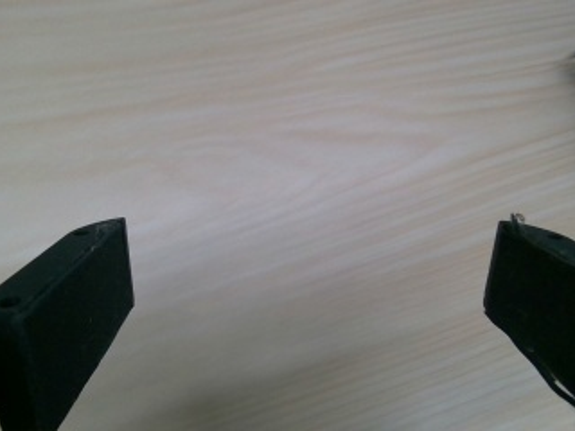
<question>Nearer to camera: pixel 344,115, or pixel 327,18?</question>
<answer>pixel 344,115</answer>
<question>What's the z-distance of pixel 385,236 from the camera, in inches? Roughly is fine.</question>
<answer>6 in</answer>
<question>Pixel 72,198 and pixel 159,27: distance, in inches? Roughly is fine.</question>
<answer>4 in</answer>
